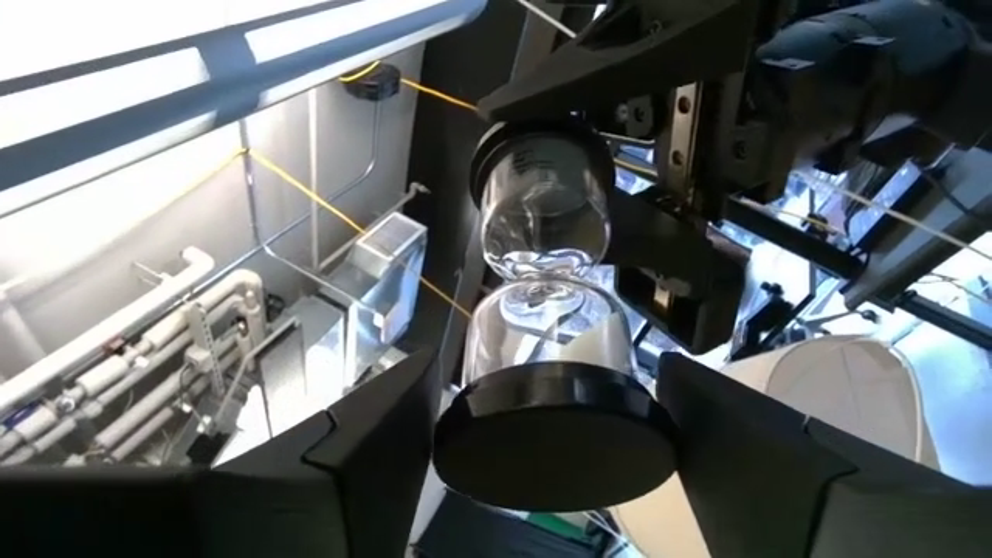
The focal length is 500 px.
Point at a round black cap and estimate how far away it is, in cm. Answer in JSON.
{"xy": [555, 431], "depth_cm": 8.5}
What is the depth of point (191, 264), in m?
2.47
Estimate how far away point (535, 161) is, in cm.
14.0
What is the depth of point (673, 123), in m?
0.19
